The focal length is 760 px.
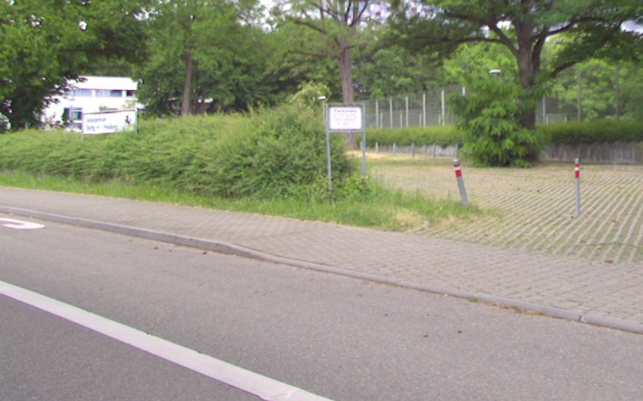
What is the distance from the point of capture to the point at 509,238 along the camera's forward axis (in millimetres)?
10291

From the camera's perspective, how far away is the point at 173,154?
17.3 metres

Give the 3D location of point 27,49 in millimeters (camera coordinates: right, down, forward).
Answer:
(-10360, -5182, 26199)

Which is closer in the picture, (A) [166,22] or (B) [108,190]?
(B) [108,190]

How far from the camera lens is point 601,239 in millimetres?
9979

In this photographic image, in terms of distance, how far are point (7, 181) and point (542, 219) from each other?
15.5 metres

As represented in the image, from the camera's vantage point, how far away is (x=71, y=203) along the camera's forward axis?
1574 cm

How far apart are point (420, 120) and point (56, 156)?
30.1 m

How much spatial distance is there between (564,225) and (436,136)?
30.4m

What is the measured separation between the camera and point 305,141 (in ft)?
48.6

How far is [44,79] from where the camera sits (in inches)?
1119

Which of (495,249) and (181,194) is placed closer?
(495,249)

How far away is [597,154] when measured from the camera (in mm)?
28915

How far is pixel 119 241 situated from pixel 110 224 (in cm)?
116

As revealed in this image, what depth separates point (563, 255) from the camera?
29.2 ft

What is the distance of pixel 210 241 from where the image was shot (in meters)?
10.1

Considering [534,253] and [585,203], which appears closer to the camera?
[534,253]

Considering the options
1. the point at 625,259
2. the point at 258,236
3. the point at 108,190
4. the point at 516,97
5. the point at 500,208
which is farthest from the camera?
the point at 516,97

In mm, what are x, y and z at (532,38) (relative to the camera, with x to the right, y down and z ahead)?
(7633, -5692, 26899)

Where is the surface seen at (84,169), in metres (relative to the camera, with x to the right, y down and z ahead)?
(-6.25, -0.80, 19.88)

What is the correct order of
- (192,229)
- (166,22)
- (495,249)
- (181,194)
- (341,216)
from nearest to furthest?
(495,249) < (192,229) < (341,216) < (181,194) < (166,22)

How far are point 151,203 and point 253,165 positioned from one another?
238 centimetres

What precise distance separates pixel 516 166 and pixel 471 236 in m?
16.9
